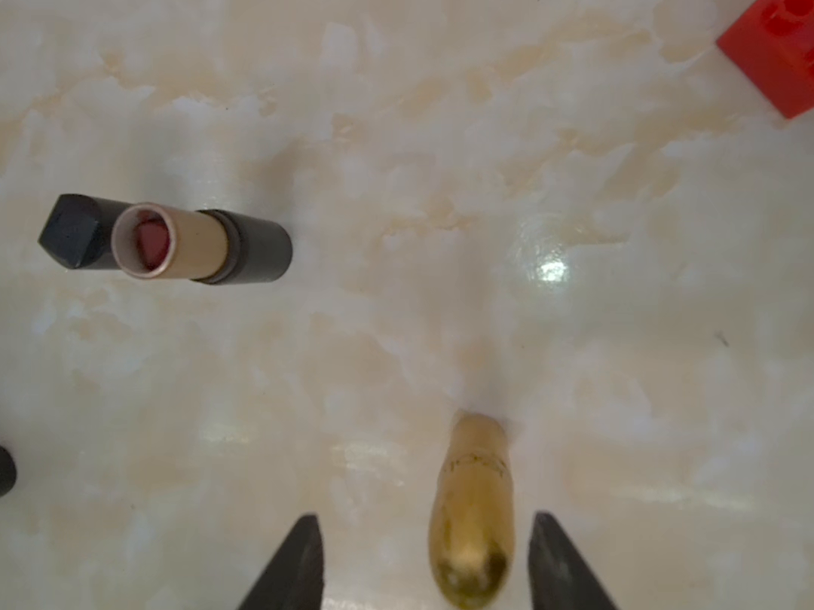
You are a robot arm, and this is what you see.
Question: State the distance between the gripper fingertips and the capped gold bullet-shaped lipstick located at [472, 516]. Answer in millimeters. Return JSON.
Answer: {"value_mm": 14}

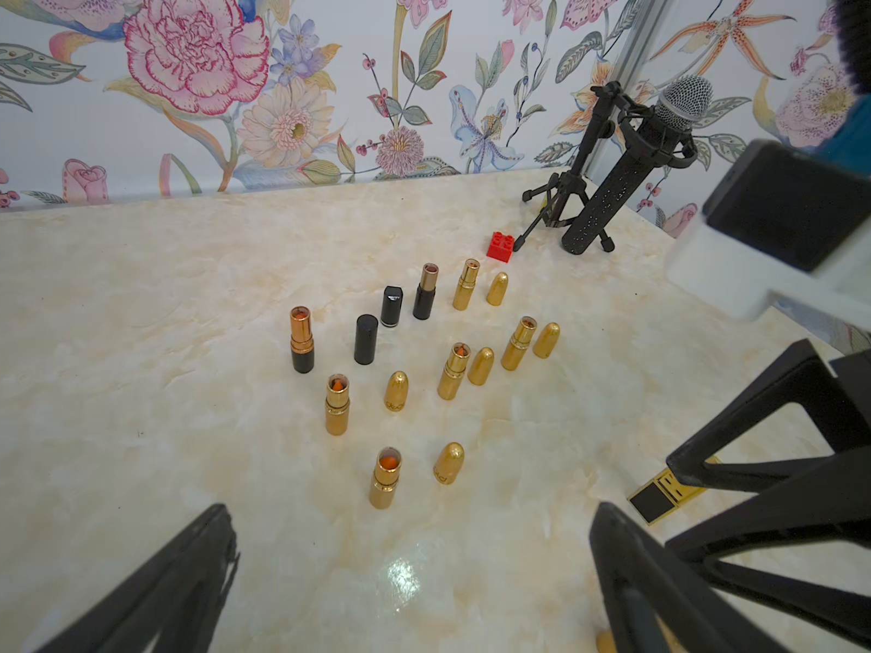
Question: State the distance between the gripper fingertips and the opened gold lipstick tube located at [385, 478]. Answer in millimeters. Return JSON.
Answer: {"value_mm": 156}

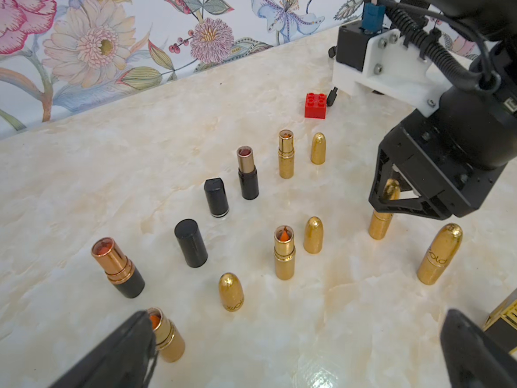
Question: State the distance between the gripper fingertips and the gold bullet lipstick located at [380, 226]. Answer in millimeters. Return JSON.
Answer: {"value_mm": 219}

